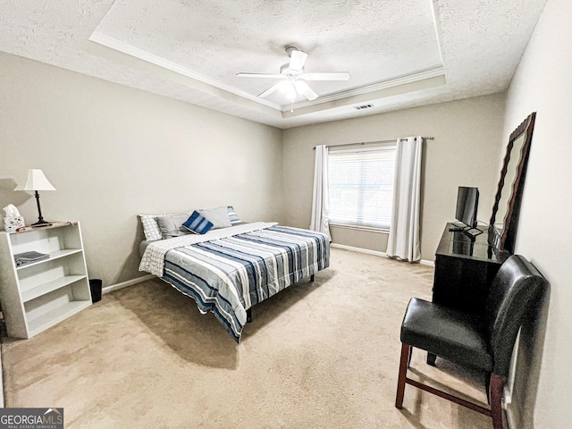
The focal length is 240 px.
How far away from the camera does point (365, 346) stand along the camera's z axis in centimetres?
204

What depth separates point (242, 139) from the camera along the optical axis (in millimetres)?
4520

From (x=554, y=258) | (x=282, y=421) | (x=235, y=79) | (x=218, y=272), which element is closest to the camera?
(x=554, y=258)

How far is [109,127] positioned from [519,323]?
3986 mm

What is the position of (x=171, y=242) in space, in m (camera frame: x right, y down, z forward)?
(-1.36, 0.33, 2.88)

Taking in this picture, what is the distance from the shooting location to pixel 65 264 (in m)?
2.67

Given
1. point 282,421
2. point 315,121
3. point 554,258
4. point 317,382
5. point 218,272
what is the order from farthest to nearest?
1. point 315,121
2. point 218,272
3. point 317,382
4. point 282,421
5. point 554,258

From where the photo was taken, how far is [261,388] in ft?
5.32

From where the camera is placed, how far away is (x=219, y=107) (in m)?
3.85

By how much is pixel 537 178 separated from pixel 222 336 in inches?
98.1

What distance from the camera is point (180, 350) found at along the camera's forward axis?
196 centimetres

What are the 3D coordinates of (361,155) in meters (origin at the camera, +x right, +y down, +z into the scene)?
(1.37, -1.07, 4.41)

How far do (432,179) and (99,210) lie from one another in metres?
4.58

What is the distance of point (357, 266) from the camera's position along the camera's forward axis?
3809 mm

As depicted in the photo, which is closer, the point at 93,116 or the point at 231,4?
the point at 231,4

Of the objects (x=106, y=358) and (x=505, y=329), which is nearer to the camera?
(x=505, y=329)

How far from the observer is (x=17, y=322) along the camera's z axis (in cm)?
209

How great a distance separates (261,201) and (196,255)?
9.03ft

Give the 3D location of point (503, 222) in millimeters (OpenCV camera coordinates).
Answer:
(1849, 65, 2061)

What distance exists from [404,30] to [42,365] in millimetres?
3981

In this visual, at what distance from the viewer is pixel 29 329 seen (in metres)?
2.12

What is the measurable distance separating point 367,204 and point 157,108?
3666 millimetres

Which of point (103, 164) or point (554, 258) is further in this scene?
point (103, 164)
